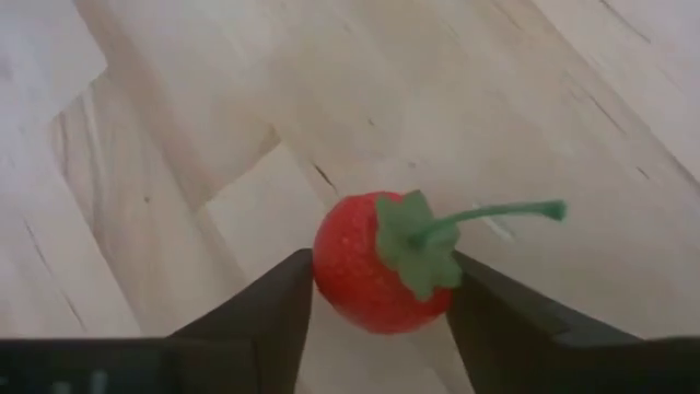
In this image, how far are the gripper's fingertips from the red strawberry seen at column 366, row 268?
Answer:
24 mm
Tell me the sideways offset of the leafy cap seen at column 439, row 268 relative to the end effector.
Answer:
right 12 mm
